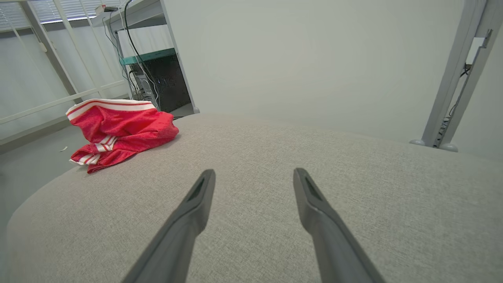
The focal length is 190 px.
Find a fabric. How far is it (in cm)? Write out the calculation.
Pixel: (123, 124)
Edges: (107, 99), (128, 157)
Size in pixels = √((128 - 107)² + (157 - 99)²) = 62 px
True size ≈ 11.4 cm
Depth = focal length × true size / size in pixels = 190 × 11.4 / 62 = 34.9 cm
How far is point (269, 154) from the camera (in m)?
0.309
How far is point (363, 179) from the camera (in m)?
0.232
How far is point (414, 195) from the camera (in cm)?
20.1
